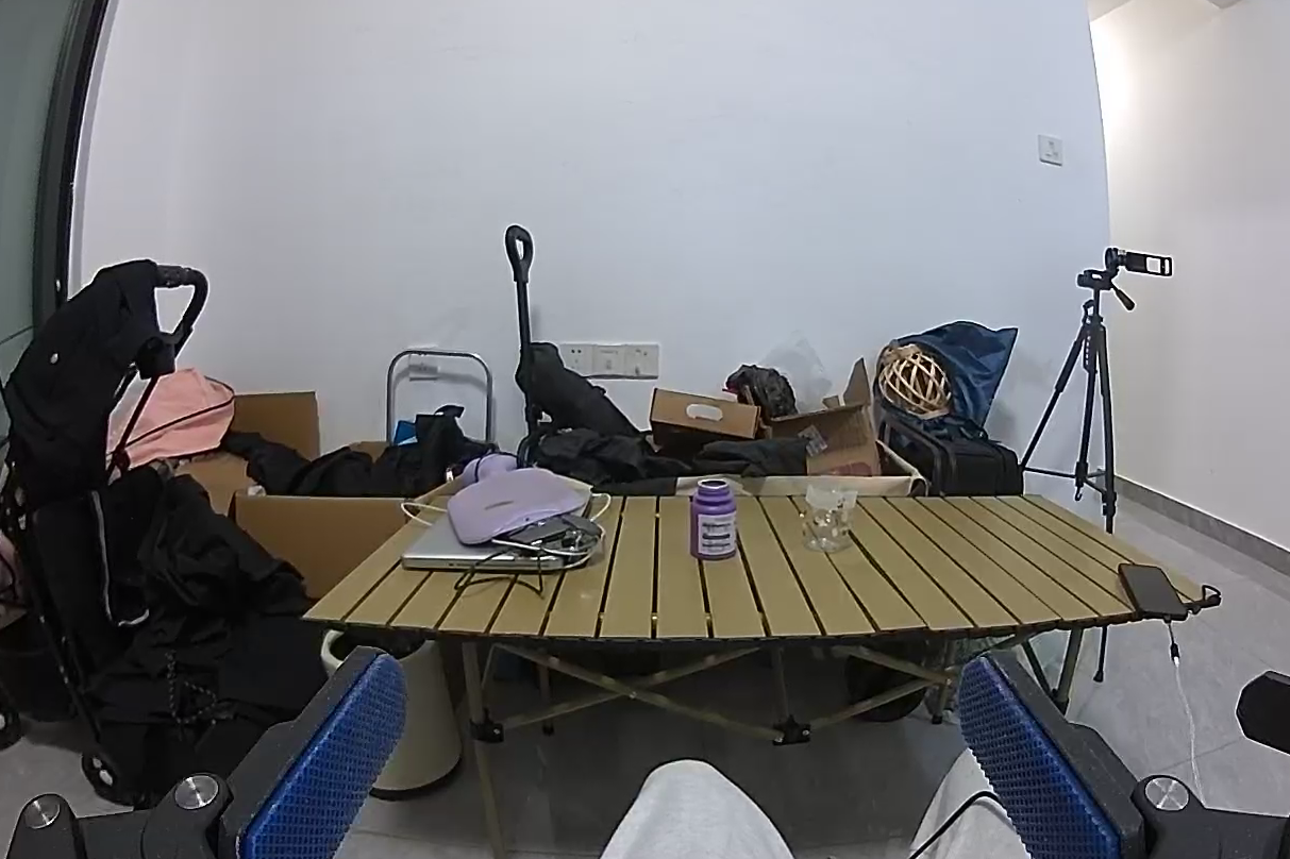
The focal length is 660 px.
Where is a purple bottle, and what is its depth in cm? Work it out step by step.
Pixel: (714, 520)
Edges: (714, 478), (714, 560)
Span in pixels = 560 − 478 = 82 px
True span ≈ 11.0 cm
Depth = focal length × true span / span in pixels = 660 × 11.0 / 82 = 88.5 cm
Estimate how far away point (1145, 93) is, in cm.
198.0
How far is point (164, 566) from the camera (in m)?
0.853
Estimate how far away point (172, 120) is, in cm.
134.8
